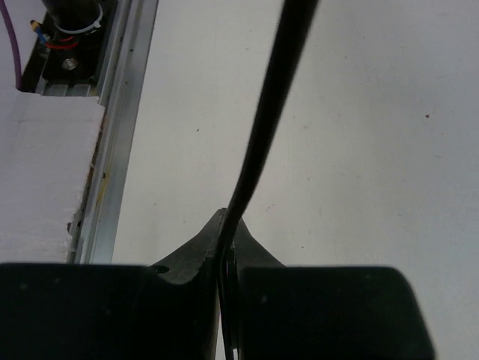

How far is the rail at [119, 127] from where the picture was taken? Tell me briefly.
Around 13.8 inches.
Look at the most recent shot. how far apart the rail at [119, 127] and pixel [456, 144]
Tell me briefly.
They're about 15.4 inches apart.
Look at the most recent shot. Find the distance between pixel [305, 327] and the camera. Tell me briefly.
1.2 inches or so.
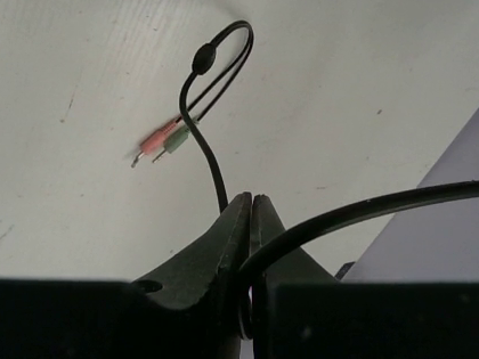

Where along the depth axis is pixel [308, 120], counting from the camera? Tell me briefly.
Approximately 16.9 inches.
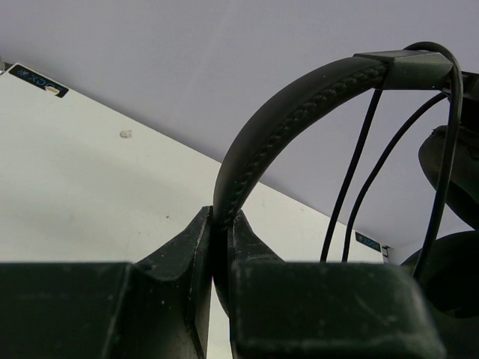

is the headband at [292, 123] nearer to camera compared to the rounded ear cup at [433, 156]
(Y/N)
Y
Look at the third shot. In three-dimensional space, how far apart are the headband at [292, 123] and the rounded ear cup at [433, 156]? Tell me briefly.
I get 3.1 inches.
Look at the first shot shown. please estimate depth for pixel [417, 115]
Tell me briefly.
Looks like 13.7 inches.
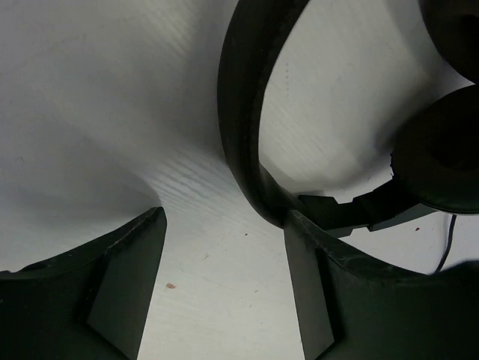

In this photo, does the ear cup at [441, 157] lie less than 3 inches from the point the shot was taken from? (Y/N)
N
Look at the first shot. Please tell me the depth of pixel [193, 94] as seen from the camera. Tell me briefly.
14.4 inches or so.
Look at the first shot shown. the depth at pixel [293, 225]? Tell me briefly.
I'd say 11.7 inches.
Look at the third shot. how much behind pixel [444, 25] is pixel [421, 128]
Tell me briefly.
5.8 inches behind.
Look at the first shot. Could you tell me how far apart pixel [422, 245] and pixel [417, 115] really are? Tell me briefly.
The distance is about 6.3 inches.
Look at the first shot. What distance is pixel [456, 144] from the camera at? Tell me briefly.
Close to 13.0 inches.
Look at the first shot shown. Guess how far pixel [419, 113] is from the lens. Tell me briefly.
Pixel [419, 113] sits about 13.7 inches away.
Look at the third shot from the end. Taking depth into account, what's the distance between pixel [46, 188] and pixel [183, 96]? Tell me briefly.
Straight line: 4.6 inches.
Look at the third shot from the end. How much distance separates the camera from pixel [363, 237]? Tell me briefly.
Maybe 27.8 inches.
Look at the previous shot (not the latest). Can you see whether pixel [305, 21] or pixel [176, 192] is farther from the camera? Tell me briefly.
Looks like pixel [176, 192].
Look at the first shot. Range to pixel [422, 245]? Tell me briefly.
Depth: 11.3 inches.
